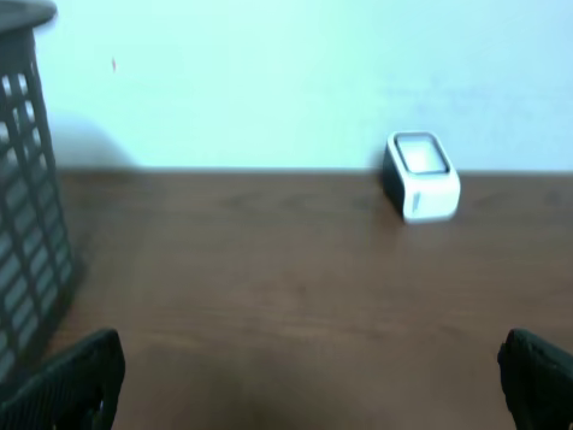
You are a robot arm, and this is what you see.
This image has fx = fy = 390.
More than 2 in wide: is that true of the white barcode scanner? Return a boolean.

true

